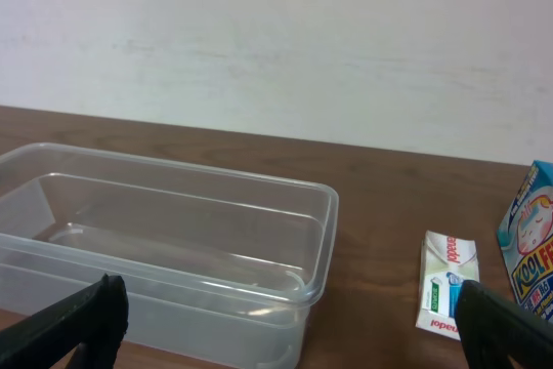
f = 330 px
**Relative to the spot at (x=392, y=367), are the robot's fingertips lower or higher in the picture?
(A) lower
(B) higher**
B

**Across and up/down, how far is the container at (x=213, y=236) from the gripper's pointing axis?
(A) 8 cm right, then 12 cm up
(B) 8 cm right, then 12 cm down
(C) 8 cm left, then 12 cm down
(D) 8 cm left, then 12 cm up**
C

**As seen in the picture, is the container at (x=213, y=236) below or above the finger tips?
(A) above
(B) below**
A

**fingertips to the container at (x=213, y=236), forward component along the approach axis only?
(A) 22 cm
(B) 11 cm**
A

